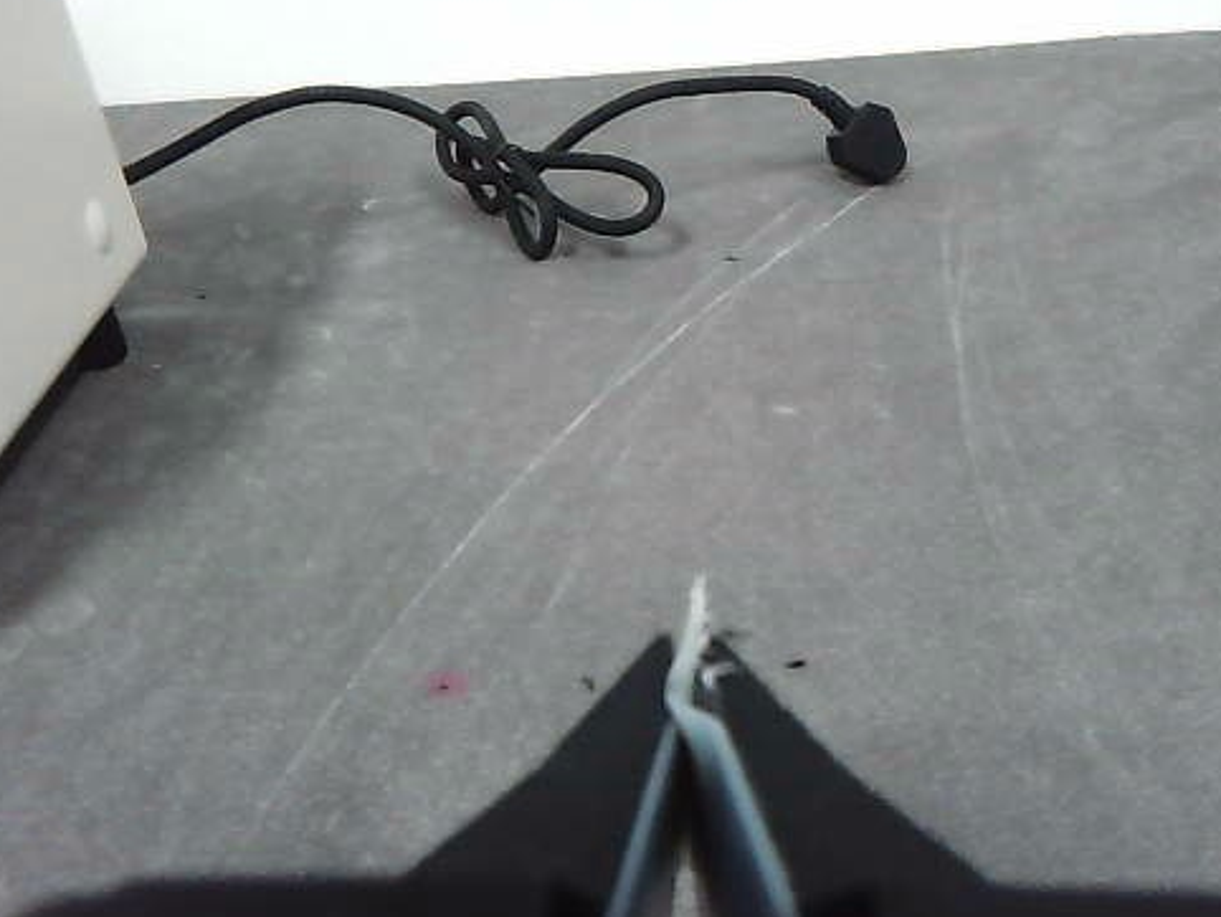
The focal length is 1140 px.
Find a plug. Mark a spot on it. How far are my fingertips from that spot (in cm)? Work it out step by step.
Where the fingertips would meet: at (690, 662), depth ≈ 13.4 cm
Plug: at (865, 148), depth ≈ 53.5 cm
Ahead = object depth - fingertip depth = 53.5 - 13.4 = 40.1 cm
Right of the fingertips ≈ 8.1 cm
Down from the fingertips ≈ -16.4 cm
Straight-line distance = √(ahead² + right² + down²) = √(40.1² + 8.1² + (-16.4)²) = 44.1 cm
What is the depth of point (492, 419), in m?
0.387
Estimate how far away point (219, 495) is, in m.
0.357
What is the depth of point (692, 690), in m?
0.110
